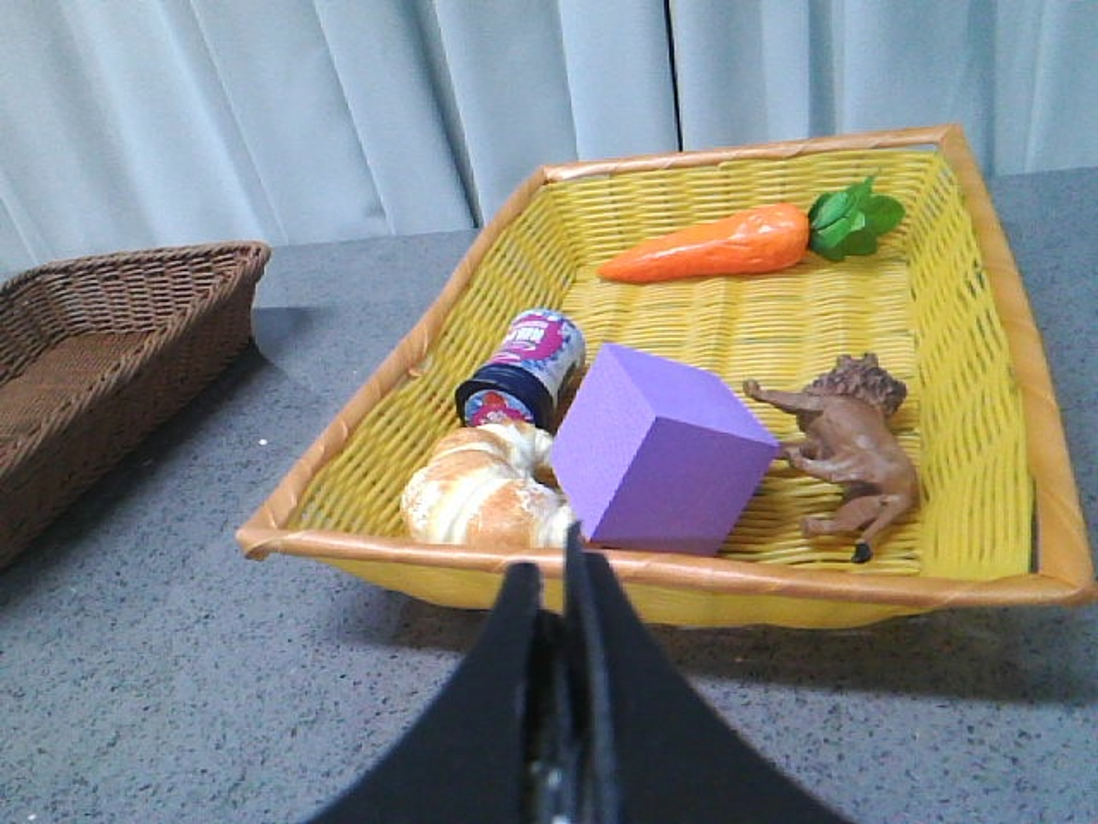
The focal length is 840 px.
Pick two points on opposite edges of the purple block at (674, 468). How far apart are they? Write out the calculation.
Physical size: about 8.2 cm
Opposite edges: (566, 414), (745, 504)
Size in pixels = sqrt((745 - 566)^2 + (504 - 414)^2) = 200 px
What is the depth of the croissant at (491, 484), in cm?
35.1
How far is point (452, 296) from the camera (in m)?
0.499
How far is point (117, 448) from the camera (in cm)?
50.8
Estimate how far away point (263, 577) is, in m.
0.406
